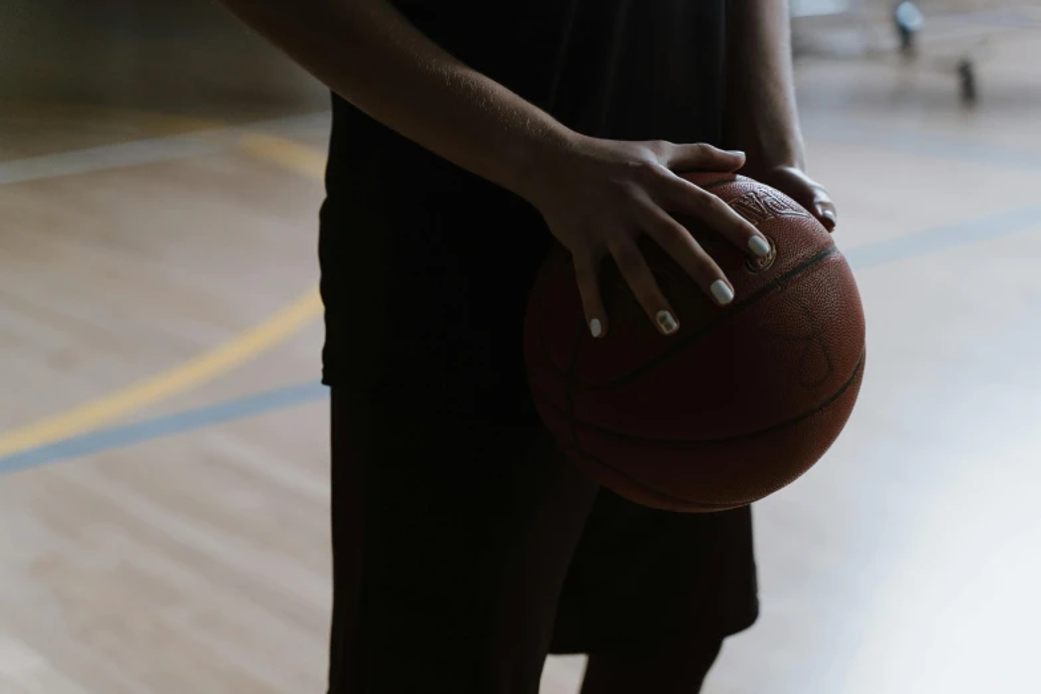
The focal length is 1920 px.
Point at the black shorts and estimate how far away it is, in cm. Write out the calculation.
Position in the image: (505, 559)
Edge pixels: (334, 543), (753, 586)
Size in pixels = √((753 - 334)² + (586 - 543)²) = 421 px
Physical size ≈ 31.4 cm
Depth = focal length · physical size / size in pixels = 1920 · 31.4 / 421 = 143.2 cm
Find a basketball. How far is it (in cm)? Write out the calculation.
Position in the image: (707, 368)
Edge pixels: (551, 430), (859, 297)
Size in pixels = √((859 - 551)² + (430 - 297)²) = 335 px
Physical size ≈ 23.6 cm
Depth = focal length · physical size / size in pixels = 1920 · 23.6 / 335 = 135.3 cm
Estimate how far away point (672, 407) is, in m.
1.34
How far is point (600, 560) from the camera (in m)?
1.58
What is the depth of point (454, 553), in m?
1.41
